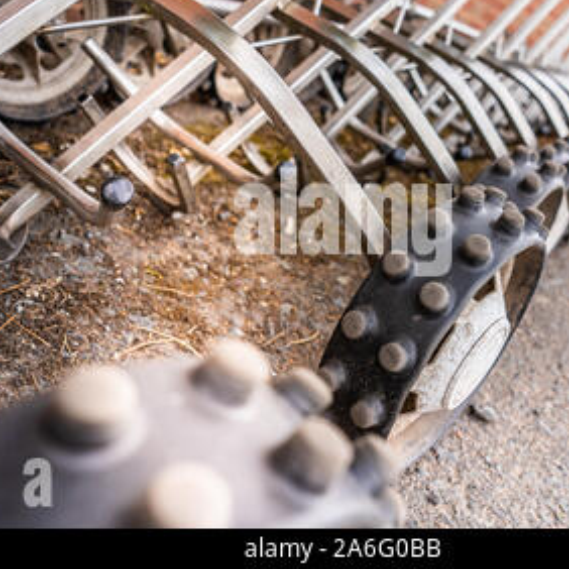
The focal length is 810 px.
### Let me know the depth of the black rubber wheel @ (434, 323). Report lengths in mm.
747 millimeters.

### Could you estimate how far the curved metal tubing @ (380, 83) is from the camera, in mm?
Estimated at 1032 millimeters.

